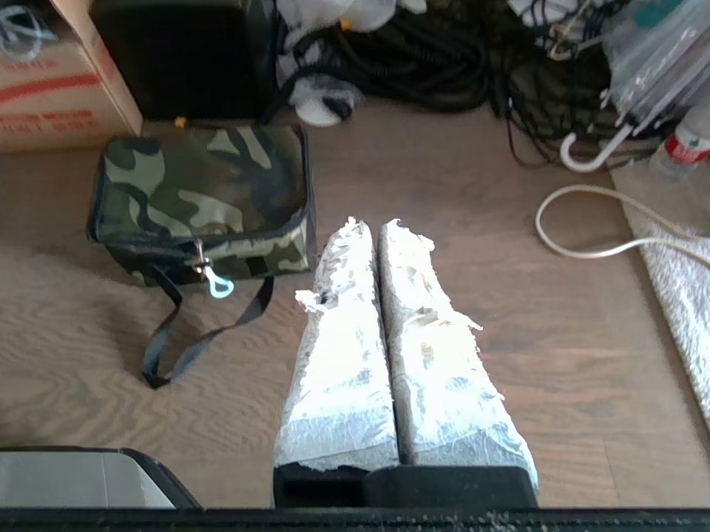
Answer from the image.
For the camouflage lid to be centred across the width of the image, it must move to the right.
The displacement taking the bag seen at <201, 216> to the camouflage lid seen at <194, 183>, expressed in the camera's left/right, up/down and forward/back, is 1.4 centimeters left, 5.0 centimeters up and 1.7 centimeters forward.
